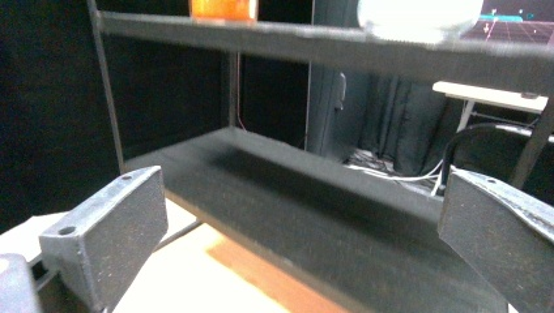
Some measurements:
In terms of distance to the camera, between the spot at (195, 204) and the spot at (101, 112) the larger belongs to the spot at (101, 112).
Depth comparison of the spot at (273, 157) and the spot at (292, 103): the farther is the spot at (292, 103).
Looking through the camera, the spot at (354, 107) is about 1.7 m away.
